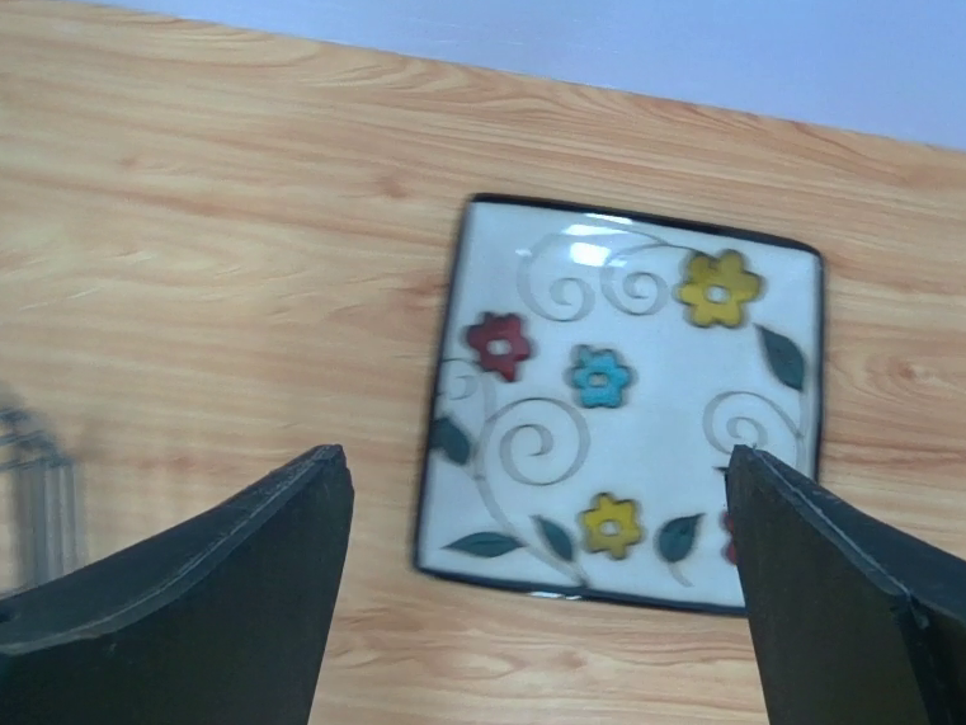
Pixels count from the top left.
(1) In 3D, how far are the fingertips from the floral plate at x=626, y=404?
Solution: Approx. 303 mm
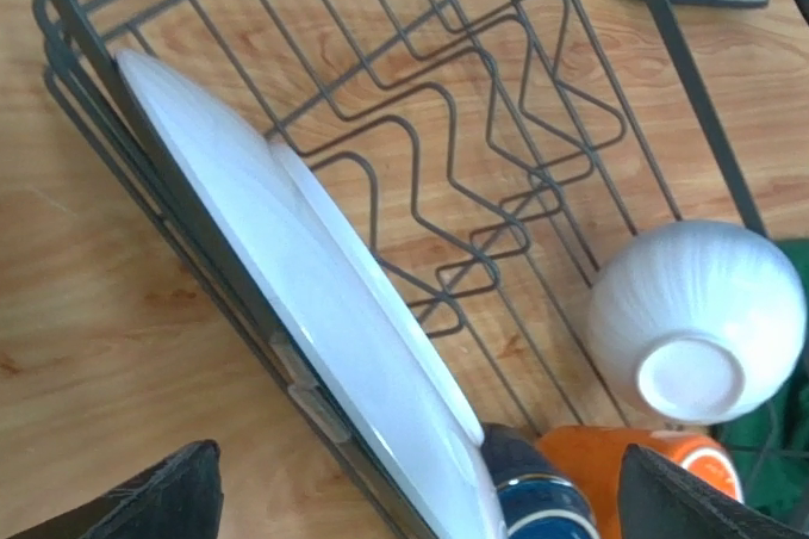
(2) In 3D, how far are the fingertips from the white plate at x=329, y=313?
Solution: Approx. 37 mm
